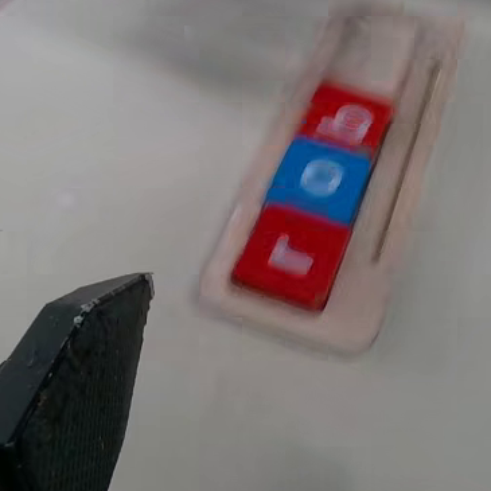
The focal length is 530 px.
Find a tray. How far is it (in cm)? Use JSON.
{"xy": [392, 253], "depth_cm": 18.2}
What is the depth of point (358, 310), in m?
0.171
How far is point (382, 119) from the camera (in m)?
0.205
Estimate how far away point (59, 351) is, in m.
0.067
